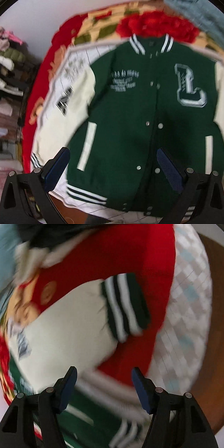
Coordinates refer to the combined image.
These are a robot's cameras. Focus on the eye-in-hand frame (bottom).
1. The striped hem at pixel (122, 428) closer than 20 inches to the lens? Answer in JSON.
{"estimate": true}
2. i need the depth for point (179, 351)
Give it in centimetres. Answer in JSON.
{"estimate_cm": 18.4}
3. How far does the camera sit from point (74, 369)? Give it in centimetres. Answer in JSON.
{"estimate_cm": 10.4}
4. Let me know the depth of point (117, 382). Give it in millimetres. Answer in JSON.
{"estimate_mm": 220}
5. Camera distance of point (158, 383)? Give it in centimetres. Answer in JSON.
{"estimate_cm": 20.2}
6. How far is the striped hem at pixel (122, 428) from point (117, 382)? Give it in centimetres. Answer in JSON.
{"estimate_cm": 14.4}
